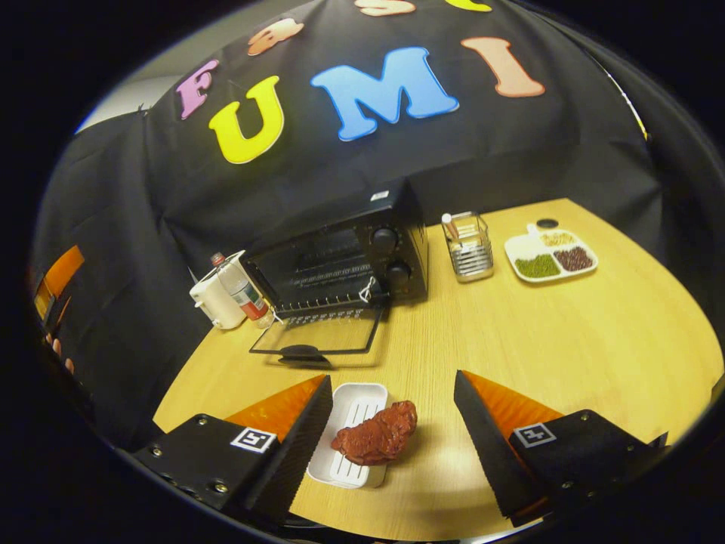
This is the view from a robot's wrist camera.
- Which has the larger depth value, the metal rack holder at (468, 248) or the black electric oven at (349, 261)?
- The black electric oven
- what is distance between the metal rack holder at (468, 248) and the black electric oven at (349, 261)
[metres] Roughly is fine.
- About 0.26 m
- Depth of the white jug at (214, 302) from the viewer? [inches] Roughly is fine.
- About 23 in
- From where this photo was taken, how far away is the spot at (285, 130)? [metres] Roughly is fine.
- About 0.58 m
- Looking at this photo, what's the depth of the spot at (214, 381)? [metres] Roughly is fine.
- About 0.45 m
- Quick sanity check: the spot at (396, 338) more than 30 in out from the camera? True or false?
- False
